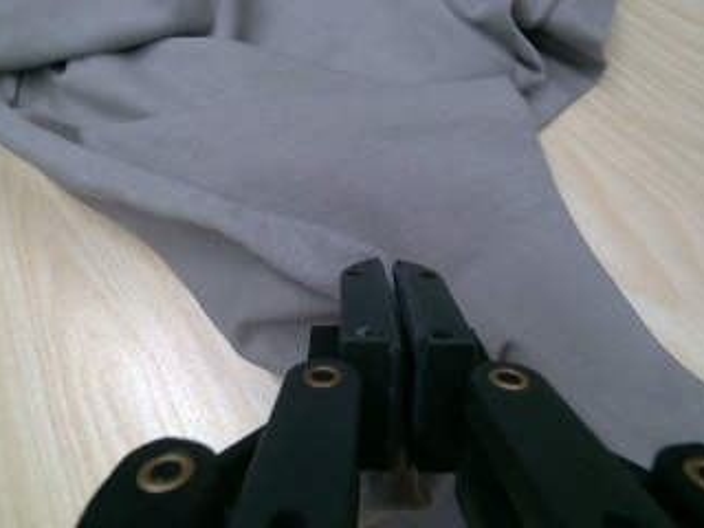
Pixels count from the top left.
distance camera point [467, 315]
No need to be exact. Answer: Roughly 15cm.
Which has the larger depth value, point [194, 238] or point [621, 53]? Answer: I'd go with point [621, 53].
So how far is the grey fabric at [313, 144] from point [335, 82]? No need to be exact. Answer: Somewhere around 3cm.
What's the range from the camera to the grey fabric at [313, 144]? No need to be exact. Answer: Approximately 18cm.
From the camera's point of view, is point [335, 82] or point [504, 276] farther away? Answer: Point [335, 82] is farther.
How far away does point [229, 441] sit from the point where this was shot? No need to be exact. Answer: About 15cm from the camera.
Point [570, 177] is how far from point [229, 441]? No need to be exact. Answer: Somewhere around 15cm.
